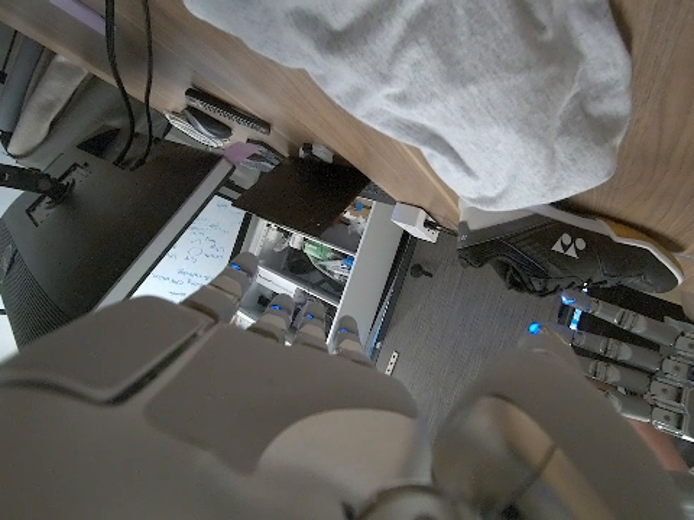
Along the camera's viewing axis, the point at (596,283) is 38.9 centimeters out.
As the crow flies, the shoe at (568,259) to the point at (541,46) is 29.9 centimeters.
Looking through the camera, the shoe at (568,259) is about 37.2 centimeters away.
Looking at the grey shirt at (466,87) and the point at (86,109), what sits nearer the lens is the grey shirt at (466,87).
Of the point at (625,111) and the point at (541,46), the more distant from the viewpoint is the point at (625,111).
The point at (464,57) lies at roughly 15.0 centimeters from the camera.
